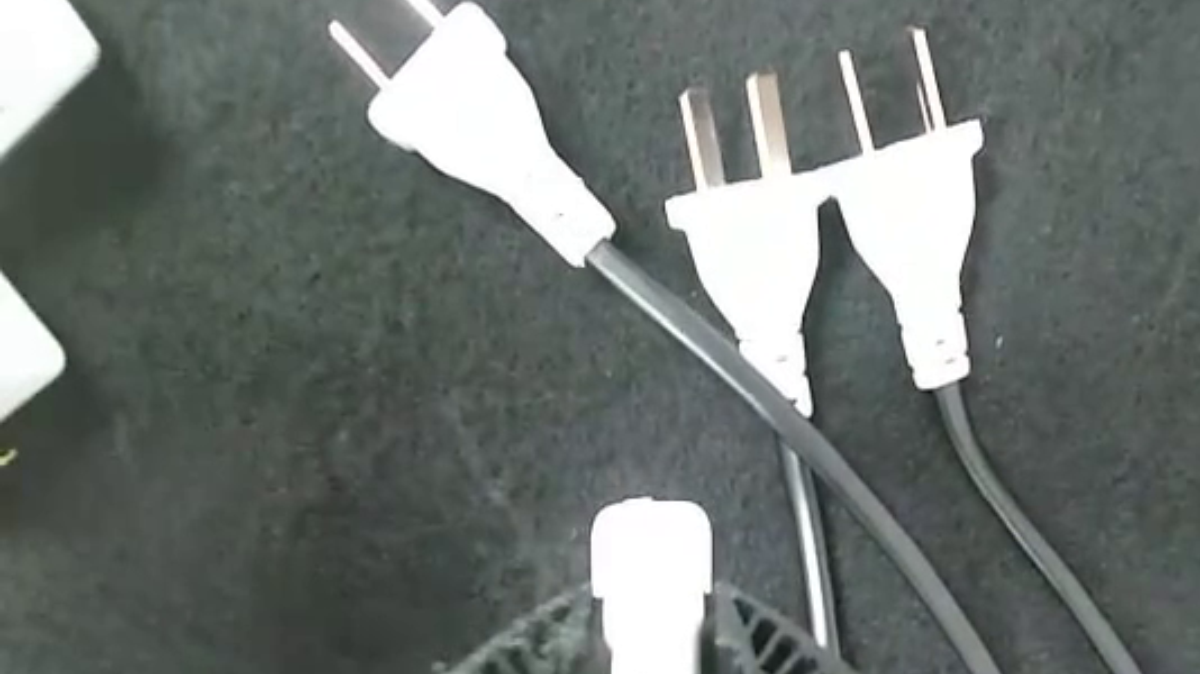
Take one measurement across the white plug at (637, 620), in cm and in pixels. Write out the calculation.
Physical size ≈ 1.3 cm
Edges: (601, 620), (704, 620)
Apparent size = 704 - 601 = 103 px
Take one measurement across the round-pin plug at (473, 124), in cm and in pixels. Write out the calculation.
Physical size ≈ 2.0 cm
Edges: (434, 164), (523, 75)
Apparent size = sqrt((523 - 434)^2 + (164 - 75)^2) = 126 px
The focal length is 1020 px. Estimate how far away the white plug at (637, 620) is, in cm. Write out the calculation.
Depth = focal length * physical size / apparent size = 1020 * 1.3 / 103 = 12.9 cm
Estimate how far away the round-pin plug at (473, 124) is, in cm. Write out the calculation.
Depth = focal length * physical size / apparent size = 1020 * 2.0 / 126 = 16.2 cm
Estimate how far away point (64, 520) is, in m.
0.186
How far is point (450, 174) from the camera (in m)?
0.169
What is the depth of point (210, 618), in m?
0.188
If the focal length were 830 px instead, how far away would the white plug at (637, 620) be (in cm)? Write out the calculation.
Depth = focal length * physical size / apparent size = 830 * 1.3 / 103 = 10.5 cm
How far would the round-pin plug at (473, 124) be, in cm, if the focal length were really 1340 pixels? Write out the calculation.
Depth = focal length * physical size / apparent size = 1340 * 2.0 / 126 = 21.3 cm
